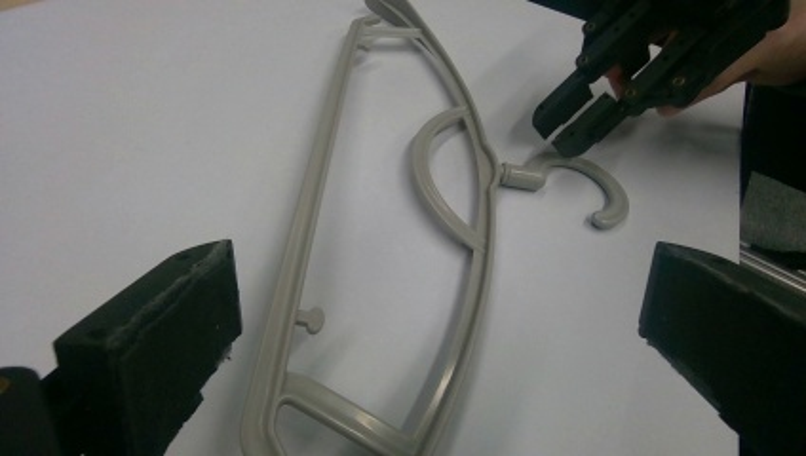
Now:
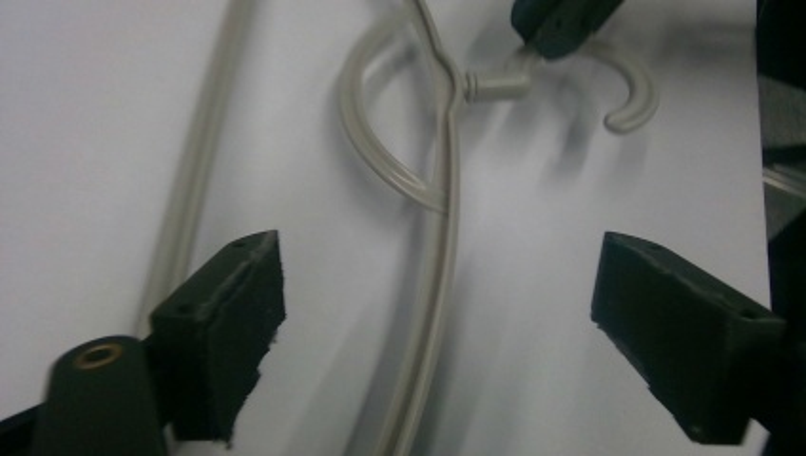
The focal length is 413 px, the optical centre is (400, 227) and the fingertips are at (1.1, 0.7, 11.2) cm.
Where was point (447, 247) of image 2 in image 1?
[486, 279]
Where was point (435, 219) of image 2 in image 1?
[479, 257]
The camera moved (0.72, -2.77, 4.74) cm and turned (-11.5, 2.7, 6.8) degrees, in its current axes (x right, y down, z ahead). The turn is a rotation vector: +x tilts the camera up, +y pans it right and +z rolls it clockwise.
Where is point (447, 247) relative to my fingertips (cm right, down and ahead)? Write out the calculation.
Match in image 1: (486, 279)
Lens distortion: small
Corrected for the turn = (486, 279) rotated by (11.5, -2.7, -6.8) degrees = (466, 187)
Disparity in y = 187 - 247 = -60 px
Pixels from centre = 187 - 227 = -40 px
Depth = (focal length * move down - pixels from centre * move ahead) / disparity = (413 * (-2.77) - (-40) * 4.74) / (-60) = (-1144.01 - (-189.6)) / (-60) = -954.41 / (-60) = 15.9 cm
Right of the camera = (x - centre x) * depth / focal length = (447 - 400) * 15.9 / 413 = 1.8 cm
Down from the camera = (y - centre y) * depth / focal length = (247 - 227) * 15.9 / 413 = 0.8 cm
Offset = (right, down, depth) - fingertips = (1.8, 0.8, 15.9) - (1.1, 0.7, 11.2) = (0.7, 0.1, 4.7) cm
Between the fingers? no
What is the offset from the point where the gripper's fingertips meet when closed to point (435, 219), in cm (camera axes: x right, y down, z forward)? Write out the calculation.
Match in image 1: (479, 257)
Lens distortion: small
Corrected for the turn = (479, 257) rotated by (11.5, -2.7, -6.8) degrees = (458, 166)
Disparity in y = 166 - 219 = -53 px
Pixels from centre = 166 - 227 = -61 px
Depth = (focal length * move down - pixels from centre * move ahead) / disparity = (413 * (-2.77) - (-61) * 4.74) / (-53) = (-1144.01 - (-289.14)) / (-53) = -854.87 / (-53) = 16.1 cm
Right of the camera = (x - centre x) * depth / focal length = (435 - 400) * 16.1 / 413 = 1.4 cm
Down from the camera = (y - centre y) * depth / focal length = (219 - 227) * 16.1 / 413 = -0.3 cm
Offset = (right, down, depth) - fingertips = (1.4, -0.3, 16.1) - (1.1, 0.7, 11.2) = (0.3, -1.0, 4.9) cm
Between the fingers? no
